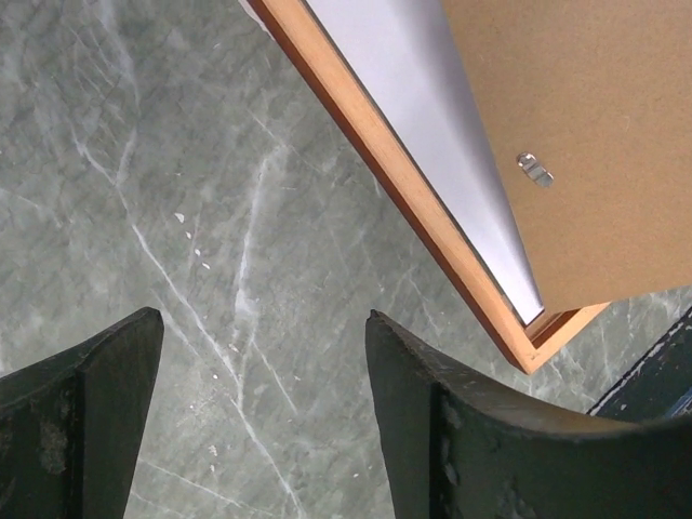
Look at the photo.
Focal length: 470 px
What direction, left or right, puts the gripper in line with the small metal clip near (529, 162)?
To reach the small metal clip near (529, 162), the hand has to go right.
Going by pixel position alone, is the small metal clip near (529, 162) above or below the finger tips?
The small metal clip near (529, 162) appears above the finger tips in the image.
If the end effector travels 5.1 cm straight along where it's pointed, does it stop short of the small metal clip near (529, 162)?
yes
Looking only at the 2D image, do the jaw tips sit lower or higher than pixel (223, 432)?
The jaw tips are higher in the 2D image.
